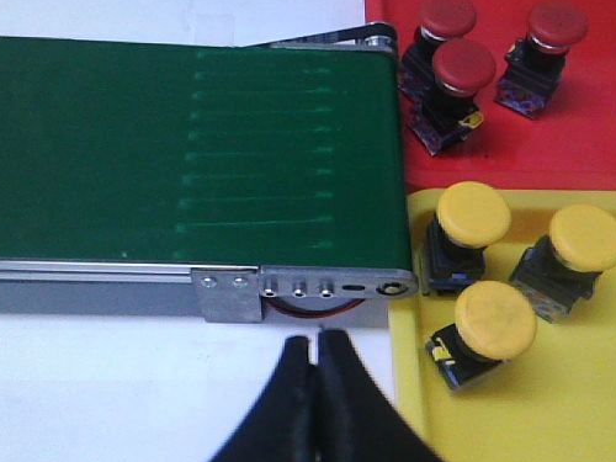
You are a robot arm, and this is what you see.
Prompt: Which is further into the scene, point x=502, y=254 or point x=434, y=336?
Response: point x=502, y=254

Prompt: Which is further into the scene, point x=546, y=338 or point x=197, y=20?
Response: point x=197, y=20

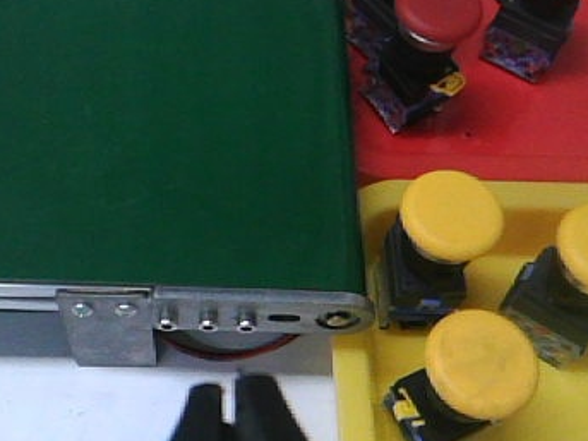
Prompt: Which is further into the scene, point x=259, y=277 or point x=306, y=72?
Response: point x=306, y=72

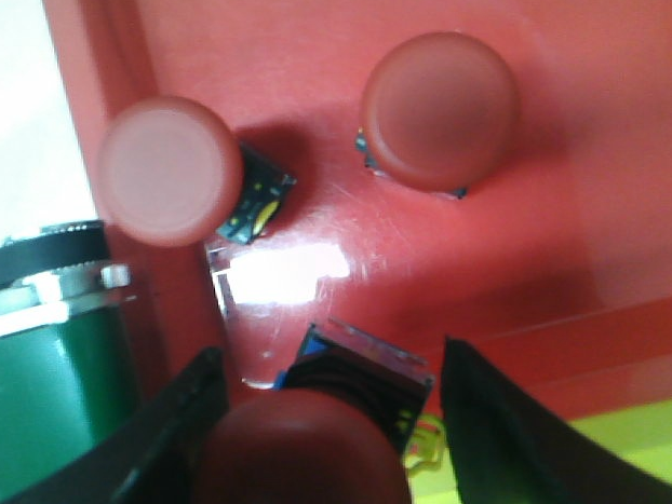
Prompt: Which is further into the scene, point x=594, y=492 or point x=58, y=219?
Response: point x=58, y=219

